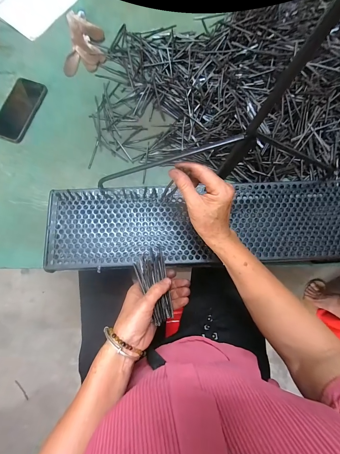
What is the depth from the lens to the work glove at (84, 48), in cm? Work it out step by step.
Opposite edges: (72, 10), (68, 77)
Physical size across the line of sight ≈ 17.0 cm
Size in pixels = √((72 - 68)² + (77 - 10)²) = 67 px
Focal length ≈ 220 px
Depth = focal length × physical size / size in pixels = 220 × 17.0 / 67 = 55.8 cm
